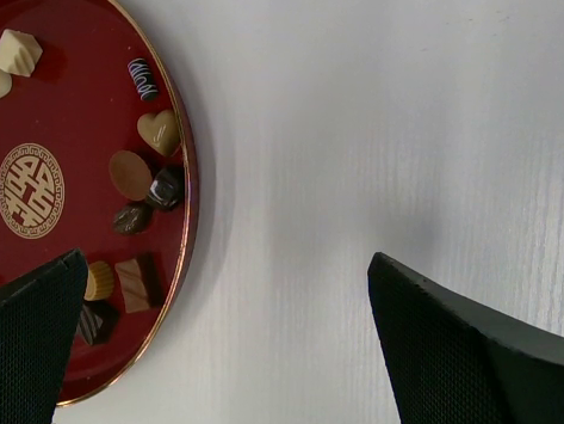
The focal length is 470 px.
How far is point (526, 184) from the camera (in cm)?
21.1
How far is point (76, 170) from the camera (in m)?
0.321
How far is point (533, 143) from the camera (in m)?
0.210
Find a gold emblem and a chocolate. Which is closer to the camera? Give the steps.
Gold emblem: at (30, 176), depth ≈ 34.1 cm
Chocolate: at (130, 222), depth ≈ 29.0 cm
Comparison: 29.0 < 34.1
Closer: chocolate
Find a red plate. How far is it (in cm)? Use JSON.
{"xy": [78, 110], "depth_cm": 31.9}
